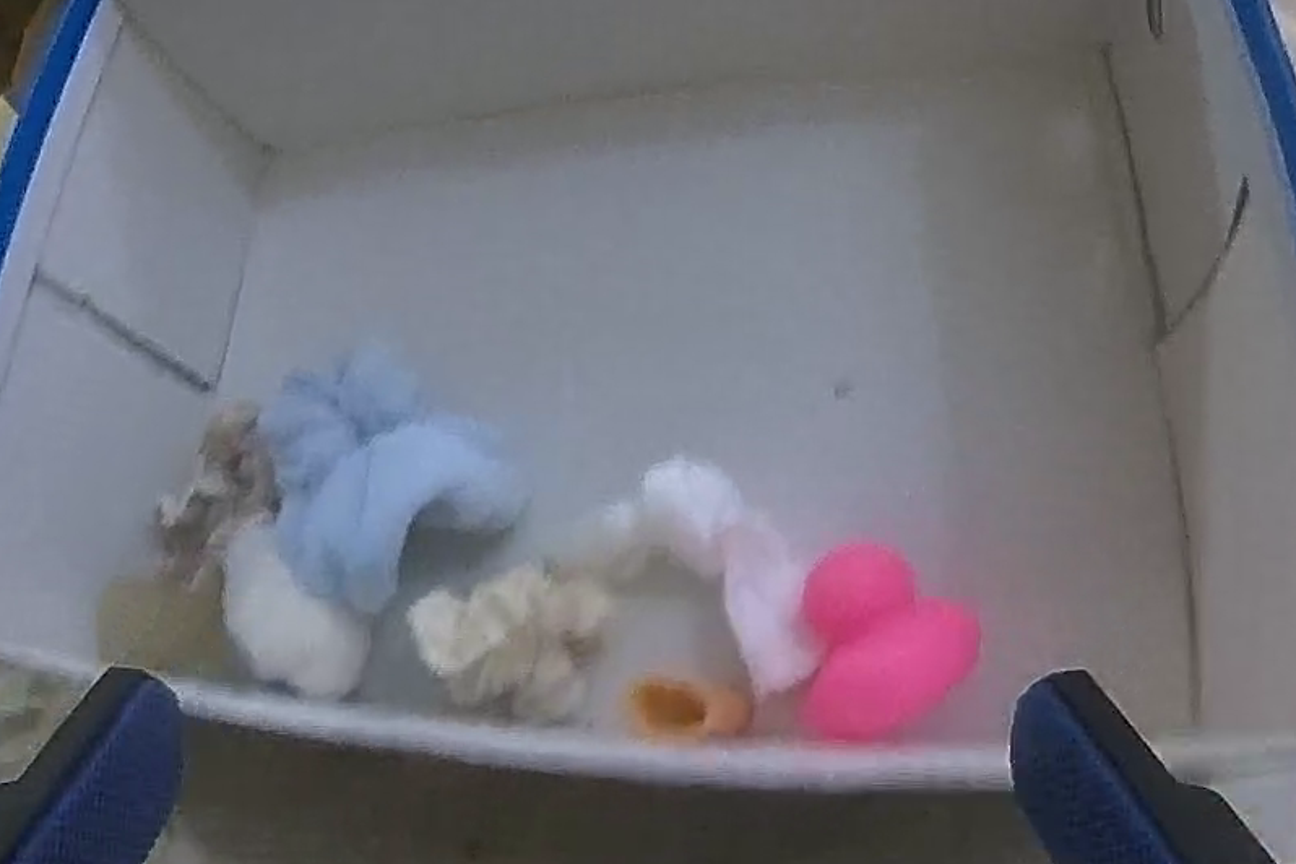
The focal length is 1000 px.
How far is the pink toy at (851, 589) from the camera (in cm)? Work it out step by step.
Physical size ≈ 2.8 cm
Opposite edges: (803, 616), (905, 560)
Apparent size = √((905 − 803)² + (616 − 560)²) = 116 px
Depth = focal length × physical size / apparent size = 1000 × 2.8 / 116 = 24.1 cm
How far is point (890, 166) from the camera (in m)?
0.296
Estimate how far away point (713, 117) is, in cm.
32.5
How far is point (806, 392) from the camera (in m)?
0.278
